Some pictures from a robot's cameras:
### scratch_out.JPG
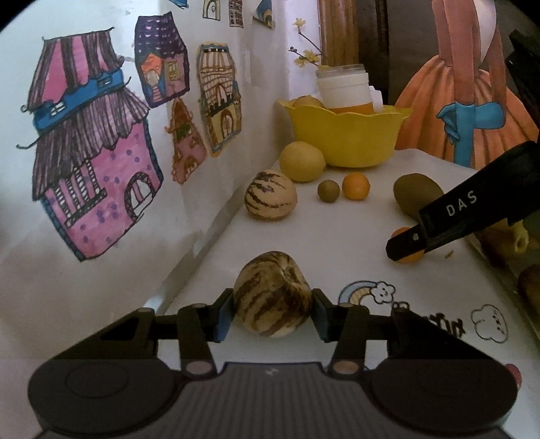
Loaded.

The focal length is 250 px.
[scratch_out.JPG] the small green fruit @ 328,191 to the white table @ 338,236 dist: 0.068 metres
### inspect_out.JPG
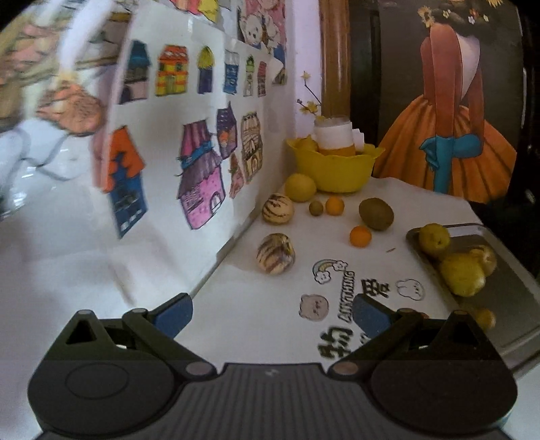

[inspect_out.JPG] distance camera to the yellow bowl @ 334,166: 0.458 metres
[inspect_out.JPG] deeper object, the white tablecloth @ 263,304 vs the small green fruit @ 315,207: the small green fruit
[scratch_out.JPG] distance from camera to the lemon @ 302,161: 0.310 metres
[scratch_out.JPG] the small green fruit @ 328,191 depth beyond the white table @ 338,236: 0.044 metres
